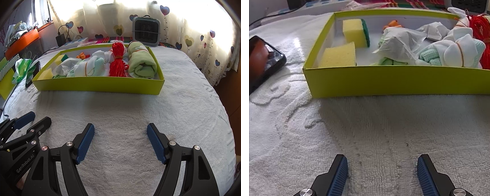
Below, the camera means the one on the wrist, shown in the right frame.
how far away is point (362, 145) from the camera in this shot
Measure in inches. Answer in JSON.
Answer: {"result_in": 5.1}
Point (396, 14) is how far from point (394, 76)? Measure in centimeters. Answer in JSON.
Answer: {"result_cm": 14.9}
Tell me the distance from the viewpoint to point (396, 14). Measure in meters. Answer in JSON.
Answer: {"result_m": 0.241}
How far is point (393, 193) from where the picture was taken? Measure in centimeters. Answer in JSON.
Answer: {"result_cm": 10.3}
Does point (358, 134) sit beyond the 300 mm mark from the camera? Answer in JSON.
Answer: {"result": false}
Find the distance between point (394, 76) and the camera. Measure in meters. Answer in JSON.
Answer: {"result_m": 0.141}
